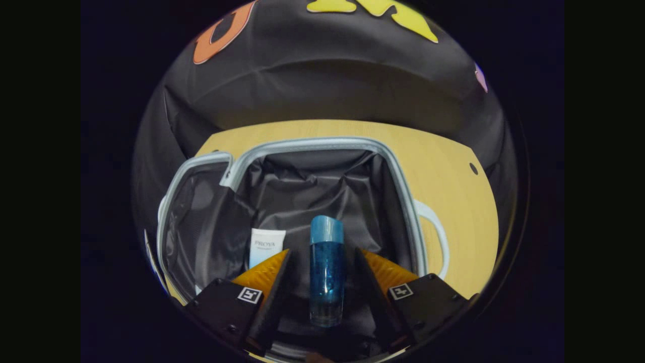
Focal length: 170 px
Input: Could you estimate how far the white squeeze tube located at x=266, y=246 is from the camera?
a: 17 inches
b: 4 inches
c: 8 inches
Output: c: 8 inches
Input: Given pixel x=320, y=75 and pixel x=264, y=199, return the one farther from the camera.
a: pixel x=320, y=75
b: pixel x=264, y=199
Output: a: pixel x=320, y=75
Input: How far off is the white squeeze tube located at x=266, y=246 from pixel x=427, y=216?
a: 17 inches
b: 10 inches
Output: b: 10 inches
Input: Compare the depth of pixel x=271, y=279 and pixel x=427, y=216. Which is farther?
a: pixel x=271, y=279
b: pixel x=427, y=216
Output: b: pixel x=427, y=216
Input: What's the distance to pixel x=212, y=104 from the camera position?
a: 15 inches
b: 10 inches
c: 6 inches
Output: a: 15 inches
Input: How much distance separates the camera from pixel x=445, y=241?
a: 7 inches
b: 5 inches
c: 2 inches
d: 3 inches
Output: a: 7 inches
